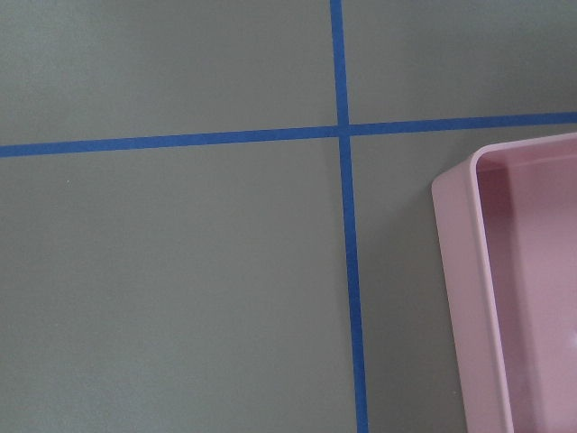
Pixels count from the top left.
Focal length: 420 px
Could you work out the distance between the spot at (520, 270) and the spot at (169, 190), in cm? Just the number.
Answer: 32.1
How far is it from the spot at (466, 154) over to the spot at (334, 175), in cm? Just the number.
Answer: 11.9
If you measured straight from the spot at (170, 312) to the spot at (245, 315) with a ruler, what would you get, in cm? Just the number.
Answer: 6.7
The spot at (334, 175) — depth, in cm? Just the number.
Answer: 37.5
